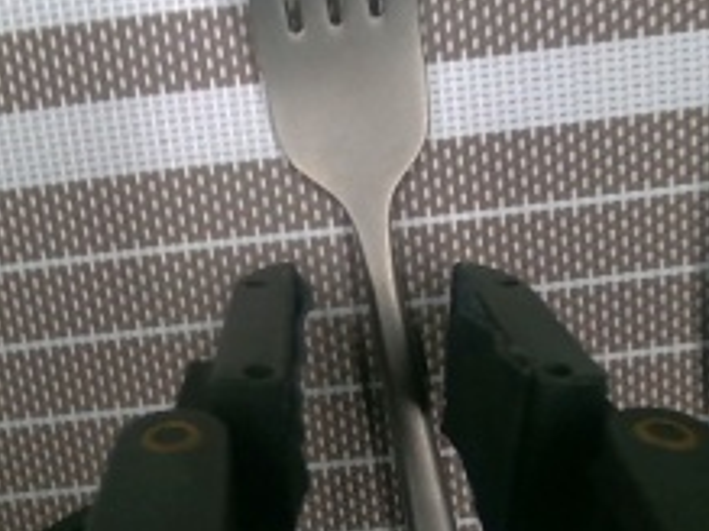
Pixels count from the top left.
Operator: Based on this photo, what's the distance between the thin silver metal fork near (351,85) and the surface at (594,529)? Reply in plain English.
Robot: Around 6.7 cm.
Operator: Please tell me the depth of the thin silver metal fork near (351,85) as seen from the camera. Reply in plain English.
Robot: It's roughly 10.5 cm from the lens.
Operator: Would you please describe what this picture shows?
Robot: A metal fork lies on a brown and white striped woven surface, with the two dark jaws of a gripper on either side of its handle.
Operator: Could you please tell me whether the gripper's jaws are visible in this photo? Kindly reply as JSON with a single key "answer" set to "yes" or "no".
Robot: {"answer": "yes"}
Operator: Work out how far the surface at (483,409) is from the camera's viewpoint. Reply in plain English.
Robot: Close to 7.9 cm.
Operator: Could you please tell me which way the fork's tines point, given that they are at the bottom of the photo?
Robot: The fork's tines are actually at the top of the photo, pointing upward.
